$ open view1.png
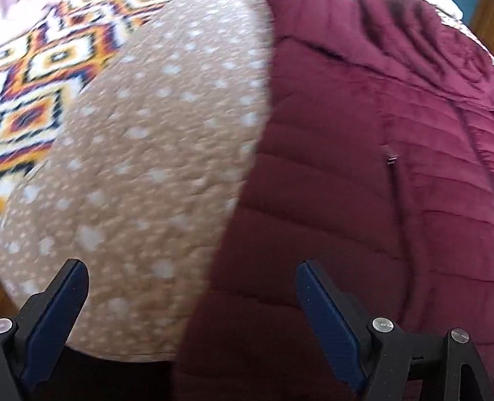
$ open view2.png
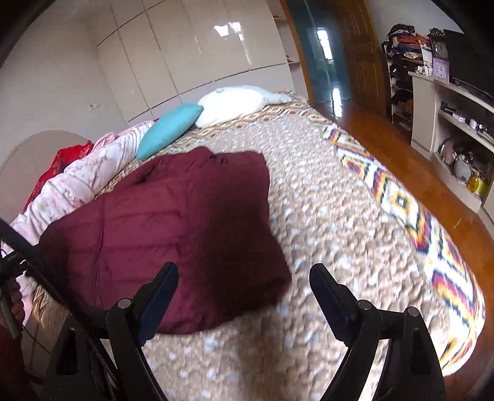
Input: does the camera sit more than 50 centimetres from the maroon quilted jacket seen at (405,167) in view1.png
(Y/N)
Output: N
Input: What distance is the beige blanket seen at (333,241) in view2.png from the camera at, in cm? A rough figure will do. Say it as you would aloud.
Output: twenty-three centimetres
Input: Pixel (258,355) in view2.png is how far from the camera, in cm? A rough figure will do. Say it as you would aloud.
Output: sixteen centimetres
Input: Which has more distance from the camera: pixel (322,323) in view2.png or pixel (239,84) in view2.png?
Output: pixel (239,84) in view2.png
